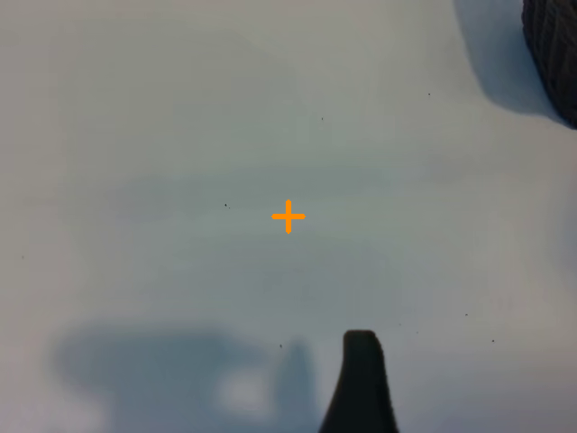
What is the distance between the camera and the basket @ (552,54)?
12.7 in
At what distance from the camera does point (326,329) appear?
10.7 in
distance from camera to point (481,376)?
10.2 in
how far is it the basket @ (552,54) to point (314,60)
6.7 in
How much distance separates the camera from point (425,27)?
15.3 in
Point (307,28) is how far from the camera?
15.4 in
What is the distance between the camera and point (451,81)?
14.2 in
